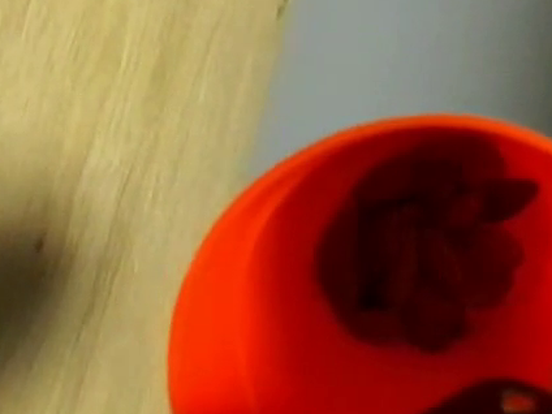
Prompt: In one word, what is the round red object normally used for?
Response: Holding

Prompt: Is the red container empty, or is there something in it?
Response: There are some dark pieces in it.

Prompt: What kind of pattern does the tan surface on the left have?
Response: It has a streaky wood grain pattern.

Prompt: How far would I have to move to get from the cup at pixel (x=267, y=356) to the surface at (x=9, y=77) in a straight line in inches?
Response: 6.5

